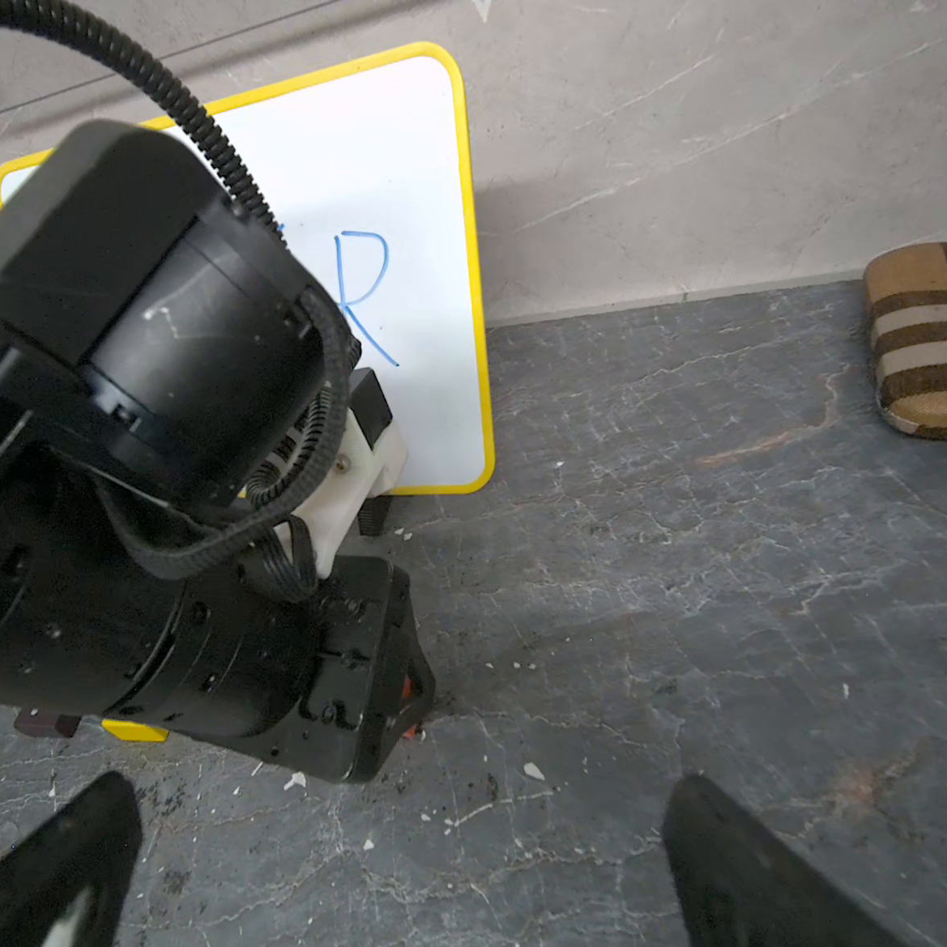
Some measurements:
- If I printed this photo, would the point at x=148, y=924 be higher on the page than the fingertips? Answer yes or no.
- no
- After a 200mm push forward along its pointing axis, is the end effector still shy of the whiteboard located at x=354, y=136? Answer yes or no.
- yes
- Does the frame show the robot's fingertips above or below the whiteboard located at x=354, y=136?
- below
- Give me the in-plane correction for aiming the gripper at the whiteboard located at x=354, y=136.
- 30mm left / 112mm up
